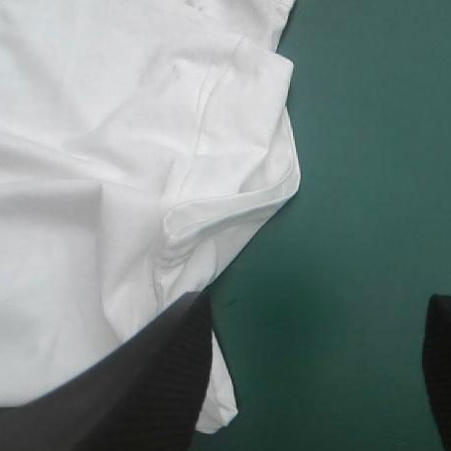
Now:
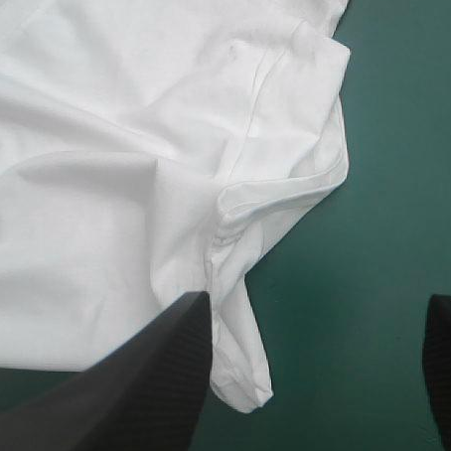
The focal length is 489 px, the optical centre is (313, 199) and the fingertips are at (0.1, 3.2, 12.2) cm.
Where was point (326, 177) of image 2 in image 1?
[278, 189]
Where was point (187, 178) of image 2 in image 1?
[133, 201]
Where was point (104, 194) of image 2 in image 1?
[52, 223]
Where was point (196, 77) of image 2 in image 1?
[140, 99]
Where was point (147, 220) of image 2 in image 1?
[97, 246]
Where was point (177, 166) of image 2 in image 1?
[123, 189]
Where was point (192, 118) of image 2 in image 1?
[137, 140]
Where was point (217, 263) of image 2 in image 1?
[166, 285]
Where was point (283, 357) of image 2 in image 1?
[247, 373]
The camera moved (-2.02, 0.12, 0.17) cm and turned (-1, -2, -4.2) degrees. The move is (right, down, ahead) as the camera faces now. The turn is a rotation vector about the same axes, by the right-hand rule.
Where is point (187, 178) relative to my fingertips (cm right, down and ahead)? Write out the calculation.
Same point in image 1: (133, 201)
Lens distortion: small
Corrected for the turn = (133, 201) rotated by (1, 2, 4.2) degrees = (153, 180)
Parallax in x = 153 − 187 = -34 px
Pixels from centre = 153 − 313 = -160 px
Depth = (focal length × move right − pixels from centre × move ahead) ÷ parallax = (489 × (-2.02) − (-160) × 0.17) ÷ (-34) = (-987.78 − (-27.2)) ÷ (-34) = -960.58 ÷ (-34) = 28.3 cm
Right of the camera = (x − centre x) × depth ÷ focal length = (187 − 313) × 28.3 ÷ 489 = -7.3 cm
Down from the camera = (y − centre y) × depth ÷ focal length = (178 − 199) × 28.3 ÷ 489 = -1.2 cm
Offset = (right, down, depth) − fingertips = (-7.3, -1.2, 28.3) − (0.1, 3.2, 12.2) = (-7.4, -4.4, 16.1) cm
Would the fingertips close on that exact spot? no
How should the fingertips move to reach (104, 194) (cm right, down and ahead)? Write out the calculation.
Same point in image 1: (52, 223)
Lens distortion: small
Corrected for the turn = (52, 223) rotated by (1, 2, 4.2) degrees = (73, 196)
Parallax in x = 73 − 104 = -31 px
Pixels from centre = 73 − 313 = -240 px
Depth = (focal length × move right − pixels from centre × move ahead) ÷ parallax = (489 × (-2.02) − (-240) × 0.17) ÷ (-31) = (-987.78 − (-40.8)) ÷ (-31) = -946.98 ÷ (-31) = 30.5 cm
Right of the camera = (x − centre x) × depth ÷ focal length = (104 − 313) × 30.5 ÷ 489 = -13.0 cm
Down from the camera = (y − centre y) × depth ÷ focal length = (194 − 199) × 30.5 ÷ 489 = -0.3 cm
Offset = (right, down, depth) − fingertips = (-13.0, -0.3, 30.5) − (0.1, 3.2, 12.2) = (-13.1, -3.5, 18.3) cm
Would the fingertips close on that exact spot? no
